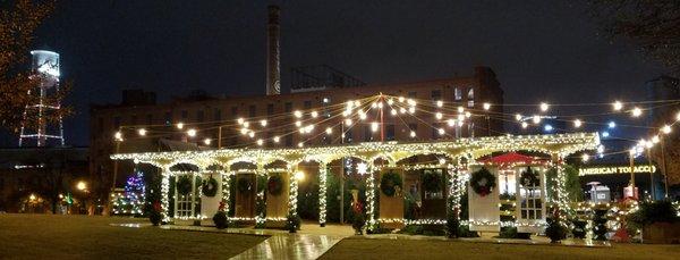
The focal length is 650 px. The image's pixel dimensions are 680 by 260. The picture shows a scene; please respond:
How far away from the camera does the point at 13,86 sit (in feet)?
38.0

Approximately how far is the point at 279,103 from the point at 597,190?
39.7 metres

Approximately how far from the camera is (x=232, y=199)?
87.9 ft

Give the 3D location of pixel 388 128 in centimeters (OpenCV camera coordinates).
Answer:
(460, -11, 6222)

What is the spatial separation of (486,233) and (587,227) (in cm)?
315

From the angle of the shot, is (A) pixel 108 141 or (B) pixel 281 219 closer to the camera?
(B) pixel 281 219

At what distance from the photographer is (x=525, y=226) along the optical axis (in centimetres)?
1827

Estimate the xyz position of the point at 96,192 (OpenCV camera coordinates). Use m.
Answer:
(-23.74, 6.09, 63.62)

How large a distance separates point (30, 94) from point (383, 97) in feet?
42.1

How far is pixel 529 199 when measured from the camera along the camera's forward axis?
18.5m

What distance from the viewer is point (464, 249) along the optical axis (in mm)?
14914

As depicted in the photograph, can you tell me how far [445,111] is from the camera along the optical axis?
59.8 meters

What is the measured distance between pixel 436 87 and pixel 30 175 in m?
43.9

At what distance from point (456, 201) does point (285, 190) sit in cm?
627

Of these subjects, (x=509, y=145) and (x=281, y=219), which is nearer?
(x=509, y=145)

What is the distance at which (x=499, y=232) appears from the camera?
18547 mm

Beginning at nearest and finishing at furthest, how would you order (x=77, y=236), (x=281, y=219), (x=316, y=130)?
(x=77, y=236), (x=281, y=219), (x=316, y=130)

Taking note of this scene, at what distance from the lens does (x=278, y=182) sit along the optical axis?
22469 millimetres

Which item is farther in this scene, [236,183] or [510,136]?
[236,183]

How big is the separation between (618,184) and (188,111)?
43.6 metres

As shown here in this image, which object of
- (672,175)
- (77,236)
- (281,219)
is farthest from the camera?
(672,175)

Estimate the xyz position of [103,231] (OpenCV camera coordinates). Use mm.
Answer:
(-6805, 2905, 18766)

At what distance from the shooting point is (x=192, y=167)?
1264 inches
